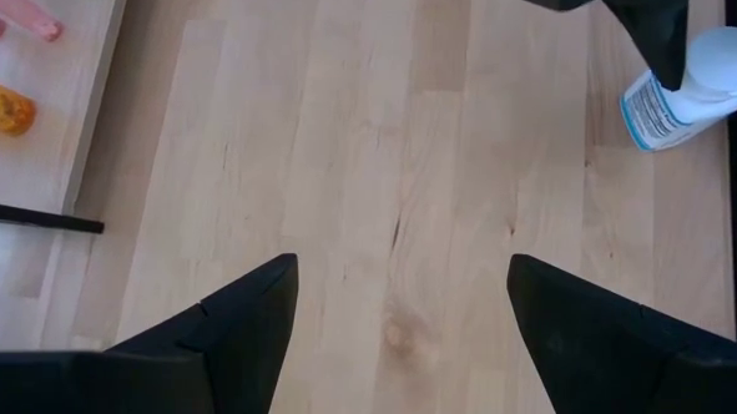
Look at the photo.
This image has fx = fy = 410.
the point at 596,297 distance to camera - 7.8 cm
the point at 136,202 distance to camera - 37.7 cm
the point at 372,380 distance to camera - 30.5 cm
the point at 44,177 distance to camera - 34.8 cm
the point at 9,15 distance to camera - 34.5 cm
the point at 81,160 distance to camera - 35.4 cm
